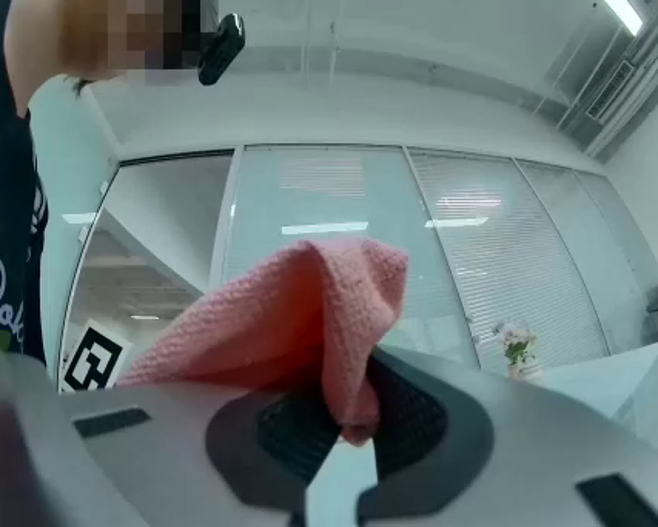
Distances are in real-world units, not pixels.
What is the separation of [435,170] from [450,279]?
795 millimetres

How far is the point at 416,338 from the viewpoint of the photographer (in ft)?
3.10

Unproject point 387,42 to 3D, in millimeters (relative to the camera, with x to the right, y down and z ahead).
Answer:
(470, -1940, 1456)

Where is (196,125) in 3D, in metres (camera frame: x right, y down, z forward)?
(-0.970, -0.940, 1.377)

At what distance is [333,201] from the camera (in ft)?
3.94

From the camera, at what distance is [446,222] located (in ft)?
3.92

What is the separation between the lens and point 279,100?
5.105ft

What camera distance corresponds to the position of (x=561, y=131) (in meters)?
1.94

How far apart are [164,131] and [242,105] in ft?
2.02

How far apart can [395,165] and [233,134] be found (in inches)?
43.02

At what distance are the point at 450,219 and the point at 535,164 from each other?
142.0 centimetres

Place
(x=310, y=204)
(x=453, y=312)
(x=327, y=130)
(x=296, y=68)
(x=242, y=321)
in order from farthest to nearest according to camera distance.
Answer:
(x=296, y=68) → (x=327, y=130) → (x=310, y=204) → (x=453, y=312) → (x=242, y=321)

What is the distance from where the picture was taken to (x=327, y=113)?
1.52m

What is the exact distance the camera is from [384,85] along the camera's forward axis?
180.2cm

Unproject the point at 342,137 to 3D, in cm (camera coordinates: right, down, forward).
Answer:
(8.0, -83.7, 140.5)

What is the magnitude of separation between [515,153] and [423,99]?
1015 millimetres

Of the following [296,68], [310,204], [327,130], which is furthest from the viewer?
[296,68]

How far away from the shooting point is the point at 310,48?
152.0 centimetres

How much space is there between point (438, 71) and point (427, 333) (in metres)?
2.56

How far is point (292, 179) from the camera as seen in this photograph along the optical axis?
49.00 inches

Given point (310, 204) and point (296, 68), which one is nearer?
point (310, 204)

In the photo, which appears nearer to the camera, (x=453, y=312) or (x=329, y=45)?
(x=453, y=312)
